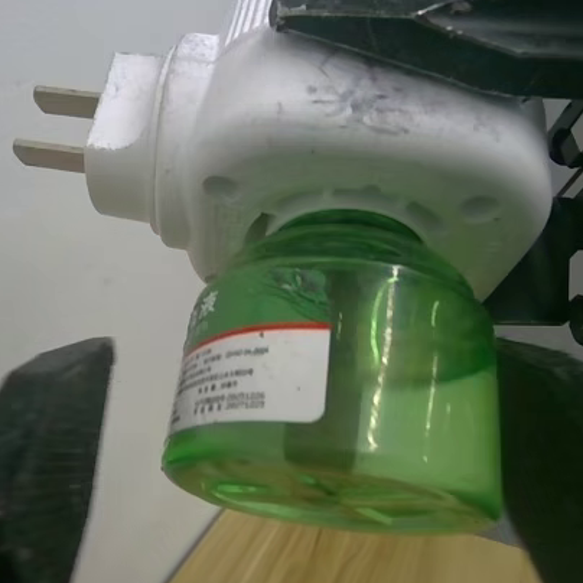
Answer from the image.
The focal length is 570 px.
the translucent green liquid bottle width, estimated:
4.0 centimetres.
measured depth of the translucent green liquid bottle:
6.8 centimetres.
